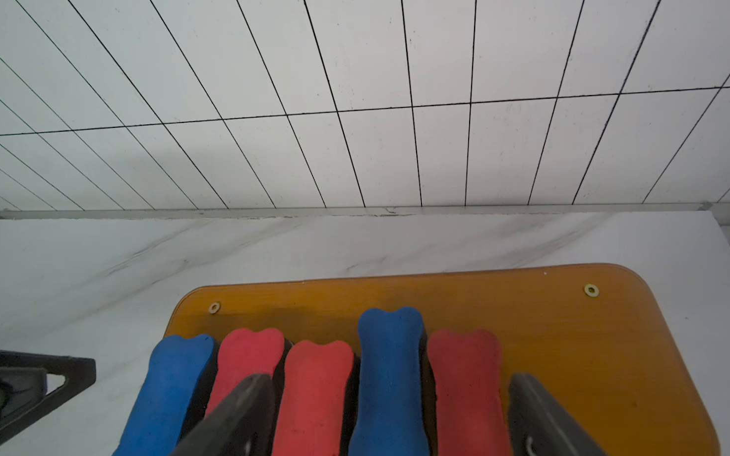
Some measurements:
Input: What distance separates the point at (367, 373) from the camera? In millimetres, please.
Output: 171 millimetres.
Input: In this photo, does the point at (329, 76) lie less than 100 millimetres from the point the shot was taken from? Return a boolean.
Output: False
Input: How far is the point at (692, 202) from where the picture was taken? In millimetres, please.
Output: 354 millimetres.
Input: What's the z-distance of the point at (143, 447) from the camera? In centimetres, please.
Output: 17.4 centimetres.
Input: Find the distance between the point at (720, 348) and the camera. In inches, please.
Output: 11.0 inches.
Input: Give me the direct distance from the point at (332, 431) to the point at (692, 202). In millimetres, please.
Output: 450 millimetres.
